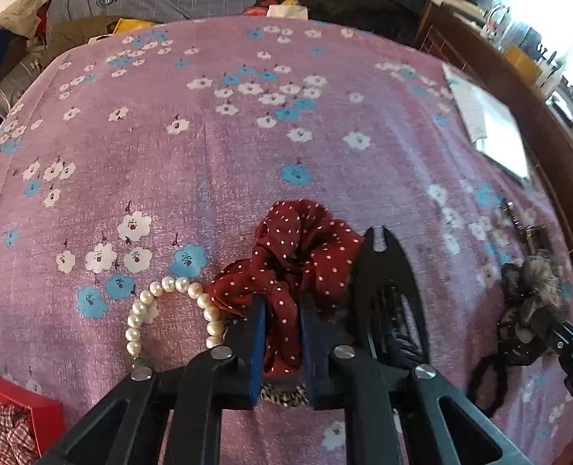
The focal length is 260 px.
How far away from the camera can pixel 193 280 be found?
15.6 centimetres

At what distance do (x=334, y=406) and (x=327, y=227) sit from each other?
100mm

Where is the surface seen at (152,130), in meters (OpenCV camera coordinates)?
(-0.122, -0.093, 0.205)

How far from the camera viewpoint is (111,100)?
0.720ft

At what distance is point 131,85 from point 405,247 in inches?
13.12

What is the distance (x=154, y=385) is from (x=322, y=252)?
0.330ft

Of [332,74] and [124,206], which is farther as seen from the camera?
[332,74]

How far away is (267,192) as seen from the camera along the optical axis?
19.1 centimetres

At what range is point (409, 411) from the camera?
0.190 feet

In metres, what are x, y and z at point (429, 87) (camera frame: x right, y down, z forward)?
(0.215, -0.218, 0.308)

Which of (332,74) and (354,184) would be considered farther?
(332,74)

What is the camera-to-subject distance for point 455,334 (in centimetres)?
16.1

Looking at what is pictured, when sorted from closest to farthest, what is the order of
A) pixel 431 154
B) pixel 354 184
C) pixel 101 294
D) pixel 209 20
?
pixel 101 294, pixel 354 184, pixel 431 154, pixel 209 20

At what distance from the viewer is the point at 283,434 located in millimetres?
122

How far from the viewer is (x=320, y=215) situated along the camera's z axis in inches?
6.12

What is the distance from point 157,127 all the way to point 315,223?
0.566 feet

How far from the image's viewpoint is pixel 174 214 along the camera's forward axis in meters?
0.173

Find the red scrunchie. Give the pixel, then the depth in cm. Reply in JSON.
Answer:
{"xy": [298, 247], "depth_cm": 14.3}
